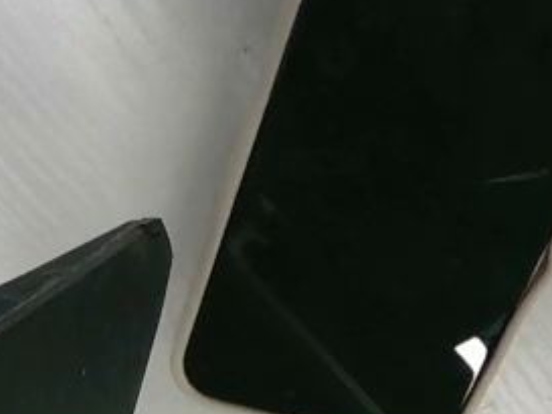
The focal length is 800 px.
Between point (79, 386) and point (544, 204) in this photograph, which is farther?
point (544, 204)

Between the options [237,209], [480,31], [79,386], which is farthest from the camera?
[237,209]

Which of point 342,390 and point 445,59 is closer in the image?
point 445,59

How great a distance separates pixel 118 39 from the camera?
0.570 ft

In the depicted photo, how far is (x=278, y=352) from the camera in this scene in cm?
19.4

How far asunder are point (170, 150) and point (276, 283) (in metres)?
0.039

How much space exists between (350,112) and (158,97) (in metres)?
0.043

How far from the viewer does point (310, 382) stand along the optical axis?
0.197 meters

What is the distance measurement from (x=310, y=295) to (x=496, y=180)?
51 millimetres

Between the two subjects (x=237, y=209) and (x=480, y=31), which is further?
(x=237, y=209)

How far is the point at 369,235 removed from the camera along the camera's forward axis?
0.178m

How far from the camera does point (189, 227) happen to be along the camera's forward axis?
19.3 centimetres

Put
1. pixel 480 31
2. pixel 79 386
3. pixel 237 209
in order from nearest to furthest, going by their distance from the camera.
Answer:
pixel 79 386 < pixel 480 31 < pixel 237 209

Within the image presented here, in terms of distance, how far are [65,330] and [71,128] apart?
78 mm

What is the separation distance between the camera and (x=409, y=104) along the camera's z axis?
0.164m

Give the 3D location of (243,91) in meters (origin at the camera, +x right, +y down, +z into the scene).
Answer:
(-0.007, -0.025, 0.176)

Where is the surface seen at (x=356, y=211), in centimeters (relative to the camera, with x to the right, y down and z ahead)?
(1.8, 0.1, 17.6)

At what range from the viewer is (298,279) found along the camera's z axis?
18.6 centimetres

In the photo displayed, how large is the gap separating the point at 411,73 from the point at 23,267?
10.5 cm

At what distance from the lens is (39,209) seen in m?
0.194

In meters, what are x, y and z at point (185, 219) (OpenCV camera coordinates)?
(-0.020, 0.003, 0.192)

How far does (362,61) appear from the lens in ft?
0.528

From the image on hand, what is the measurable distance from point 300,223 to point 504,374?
71 mm
